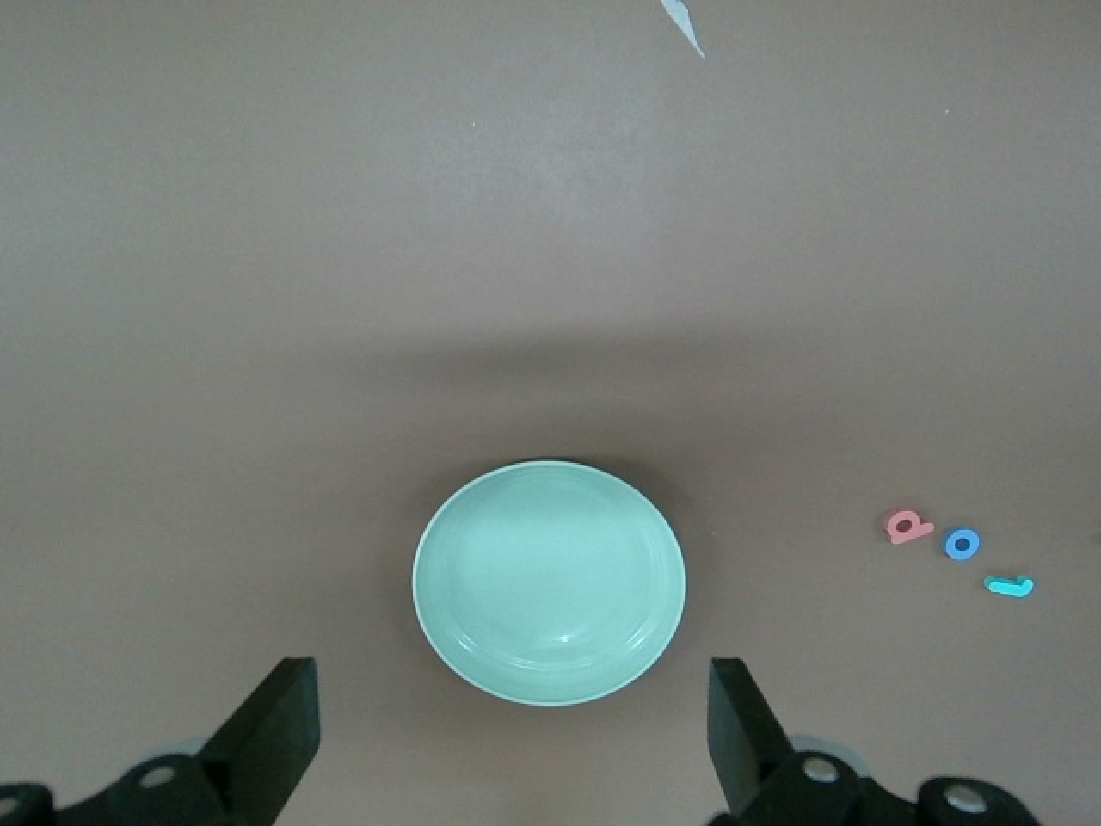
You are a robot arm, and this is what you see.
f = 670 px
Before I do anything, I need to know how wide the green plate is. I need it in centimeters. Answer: 19.8 cm
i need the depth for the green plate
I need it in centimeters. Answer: 50.3 cm
